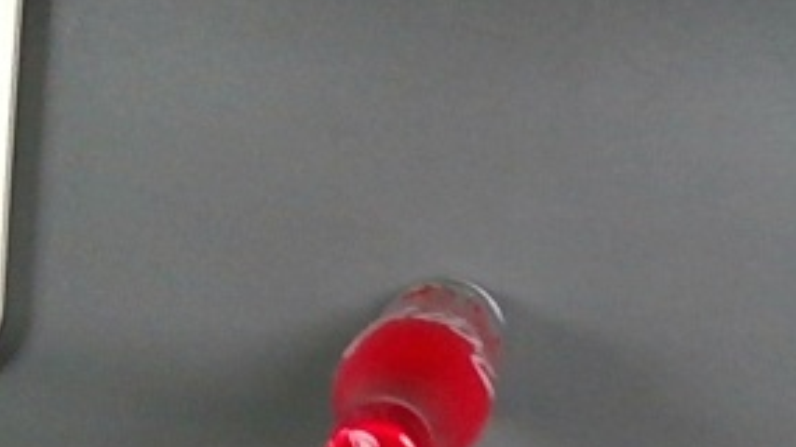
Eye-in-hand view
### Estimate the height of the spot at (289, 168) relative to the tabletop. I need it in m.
0.000 m

